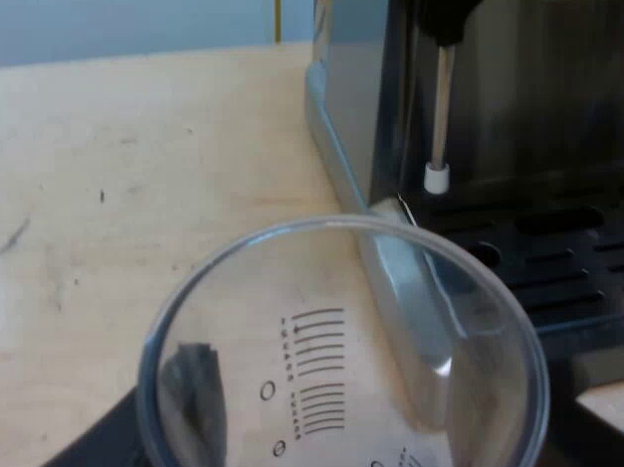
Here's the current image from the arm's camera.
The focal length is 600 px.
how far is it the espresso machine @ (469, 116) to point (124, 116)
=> 0.308 m
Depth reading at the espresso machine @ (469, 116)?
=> 0.336 m
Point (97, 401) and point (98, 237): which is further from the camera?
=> point (98, 237)
